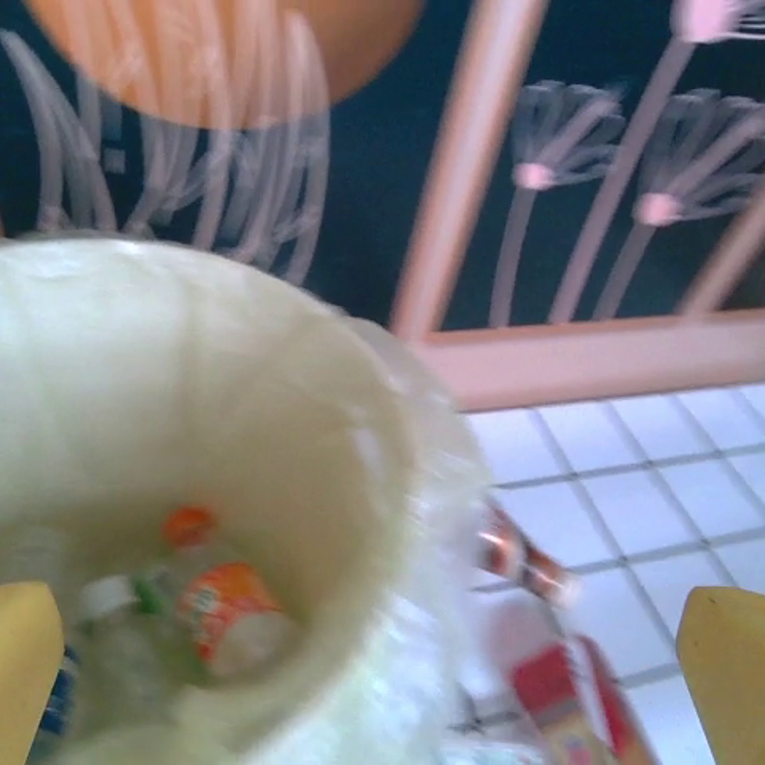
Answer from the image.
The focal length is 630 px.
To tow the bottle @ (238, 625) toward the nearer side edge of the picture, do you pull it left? yes
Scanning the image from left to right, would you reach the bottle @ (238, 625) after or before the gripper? before
